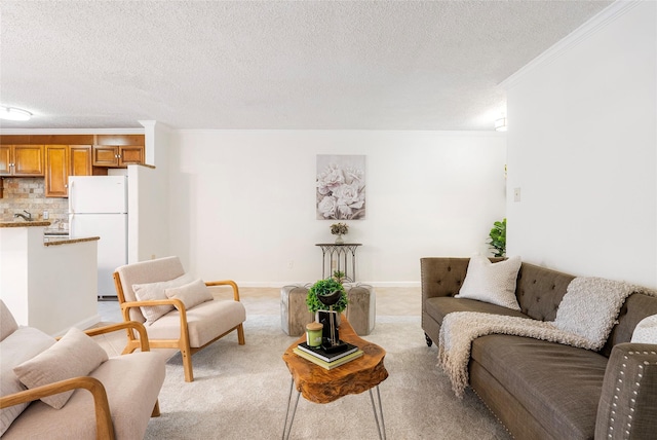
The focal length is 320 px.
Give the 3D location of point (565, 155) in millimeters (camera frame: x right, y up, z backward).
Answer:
(1920, 521, -2561)

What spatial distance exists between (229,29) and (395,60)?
1422mm

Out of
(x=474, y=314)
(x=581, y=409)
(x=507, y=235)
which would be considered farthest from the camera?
(x=507, y=235)

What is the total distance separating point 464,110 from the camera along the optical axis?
4.23 meters

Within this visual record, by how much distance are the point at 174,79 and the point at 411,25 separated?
2399 millimetres

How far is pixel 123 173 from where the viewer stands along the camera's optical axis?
213 inches

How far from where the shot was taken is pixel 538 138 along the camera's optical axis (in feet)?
9.45

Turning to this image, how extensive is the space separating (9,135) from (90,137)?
133cm

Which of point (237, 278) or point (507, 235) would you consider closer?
point (507, 235)

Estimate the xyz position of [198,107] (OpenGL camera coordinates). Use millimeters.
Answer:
(-1707, 1478, -4148)

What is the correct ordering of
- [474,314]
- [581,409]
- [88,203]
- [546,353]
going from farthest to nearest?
[88,203], [474,314], [546,353], [581,409]

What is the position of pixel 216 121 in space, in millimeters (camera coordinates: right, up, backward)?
(-1727, 1506, -4848)

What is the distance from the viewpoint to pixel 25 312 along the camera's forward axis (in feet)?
8.89

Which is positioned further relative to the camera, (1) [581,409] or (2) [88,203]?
(2) [88,203]

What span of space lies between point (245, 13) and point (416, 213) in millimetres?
4009

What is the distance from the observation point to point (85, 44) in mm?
2574

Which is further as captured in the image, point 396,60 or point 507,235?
point 507,235

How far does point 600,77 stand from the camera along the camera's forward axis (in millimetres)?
2236

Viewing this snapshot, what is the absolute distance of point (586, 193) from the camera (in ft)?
7.71

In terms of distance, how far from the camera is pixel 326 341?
1696 millimetres

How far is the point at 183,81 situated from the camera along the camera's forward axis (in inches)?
130

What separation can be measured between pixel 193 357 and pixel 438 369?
2.05m

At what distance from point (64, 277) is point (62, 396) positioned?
7.91ft
